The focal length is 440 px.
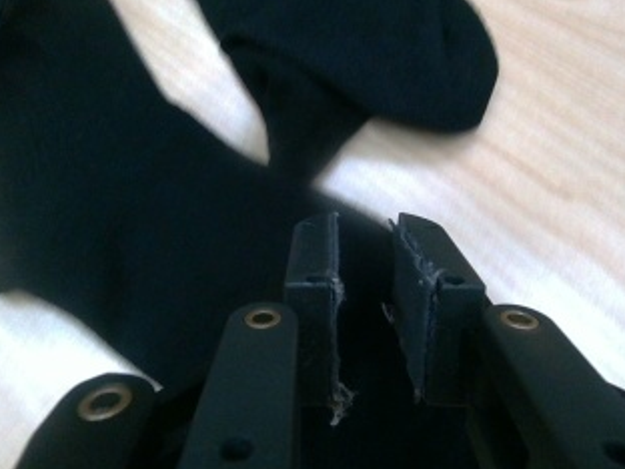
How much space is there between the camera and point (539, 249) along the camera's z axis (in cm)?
15.5

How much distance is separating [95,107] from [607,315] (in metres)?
0.204

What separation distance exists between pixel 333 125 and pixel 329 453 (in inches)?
4.45

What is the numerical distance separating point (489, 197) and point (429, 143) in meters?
0.031

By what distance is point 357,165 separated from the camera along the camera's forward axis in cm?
16.6

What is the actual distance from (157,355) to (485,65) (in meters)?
0.165

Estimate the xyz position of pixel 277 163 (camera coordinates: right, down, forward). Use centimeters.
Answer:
(-1.3, -2.7, 16.3)

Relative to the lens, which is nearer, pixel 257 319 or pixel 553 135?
pixel 257 319

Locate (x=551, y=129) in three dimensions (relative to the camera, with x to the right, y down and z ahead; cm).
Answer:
(9.6, -4.2, 17.2)

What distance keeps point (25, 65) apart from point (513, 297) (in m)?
0.209

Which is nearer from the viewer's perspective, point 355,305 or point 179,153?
point 355,305

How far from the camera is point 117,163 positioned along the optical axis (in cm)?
16.2

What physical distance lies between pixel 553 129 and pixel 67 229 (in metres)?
0.188

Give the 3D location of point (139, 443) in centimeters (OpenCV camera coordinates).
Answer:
(-2.0, 2.5, 5.2)

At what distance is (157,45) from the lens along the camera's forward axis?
184 millimetres

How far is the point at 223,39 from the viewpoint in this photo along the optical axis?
18.2 cm

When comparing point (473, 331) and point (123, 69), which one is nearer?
point (473, 331)

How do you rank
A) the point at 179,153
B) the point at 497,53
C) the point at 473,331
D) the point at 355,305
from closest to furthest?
the point at 473,331 → the point at 355,305 → the point at 179,153 → the point at 497,53

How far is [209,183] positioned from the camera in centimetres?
15.9

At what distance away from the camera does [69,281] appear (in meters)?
0.147

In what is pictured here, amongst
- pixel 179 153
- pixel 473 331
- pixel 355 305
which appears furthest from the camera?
pixel 179 153

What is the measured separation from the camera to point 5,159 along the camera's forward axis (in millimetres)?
164

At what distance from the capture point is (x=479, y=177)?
164 mm
